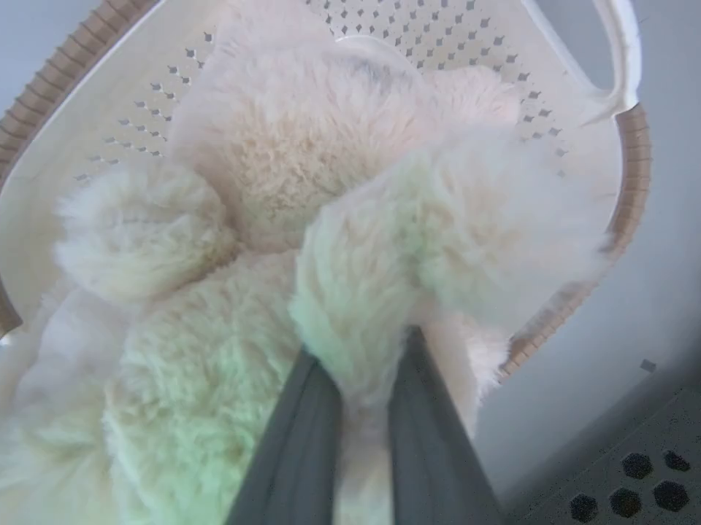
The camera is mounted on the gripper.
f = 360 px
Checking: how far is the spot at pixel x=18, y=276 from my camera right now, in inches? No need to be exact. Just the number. 7
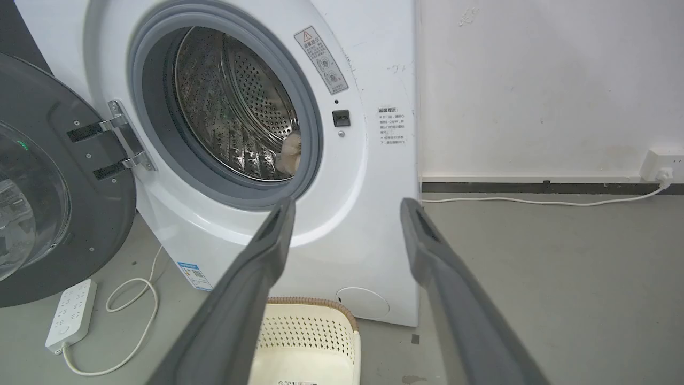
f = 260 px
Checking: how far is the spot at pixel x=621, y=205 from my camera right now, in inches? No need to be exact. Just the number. 29
